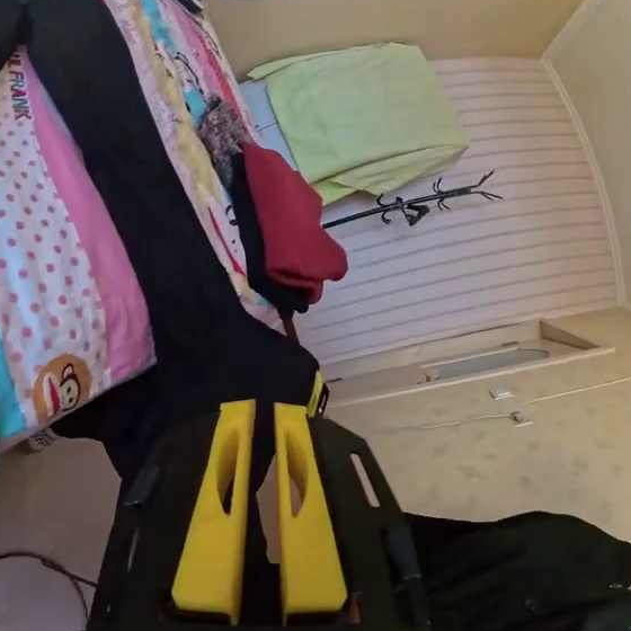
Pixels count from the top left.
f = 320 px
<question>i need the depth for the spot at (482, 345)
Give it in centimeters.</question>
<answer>219.9 centimeters.</answer>
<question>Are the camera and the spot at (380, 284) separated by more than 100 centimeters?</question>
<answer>Yes.</answer>
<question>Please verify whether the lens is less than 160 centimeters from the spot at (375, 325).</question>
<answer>No.</answer>
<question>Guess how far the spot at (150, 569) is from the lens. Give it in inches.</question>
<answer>1.8 inches.</answer>
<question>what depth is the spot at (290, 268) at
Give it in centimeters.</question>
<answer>67.0 centimeters.</answer>
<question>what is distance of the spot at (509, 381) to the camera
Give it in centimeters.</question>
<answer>137.1 centimeters.</answer>
